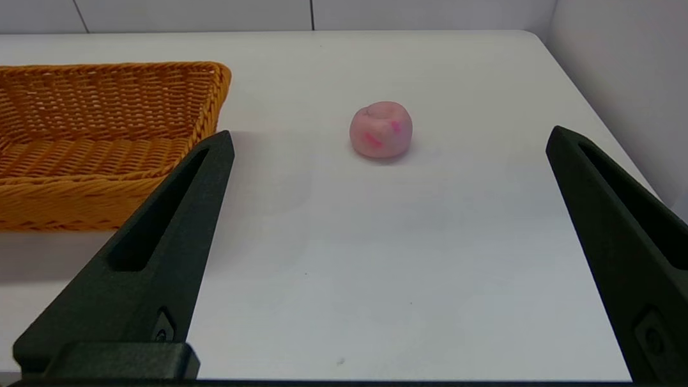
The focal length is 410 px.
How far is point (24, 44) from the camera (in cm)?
66.8
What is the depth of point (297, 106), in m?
0.50
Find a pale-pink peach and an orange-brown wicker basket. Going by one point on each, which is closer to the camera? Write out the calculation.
Pale-pink peach: at (380, 123), depth ≈ 39.3 cm
Orange-brown wicker basket: at (68, 136), depth ≈ 46.0 cm
Comparison: 39.3 < 46.0
Closer: pale-pink peach
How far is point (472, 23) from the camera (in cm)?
65.9
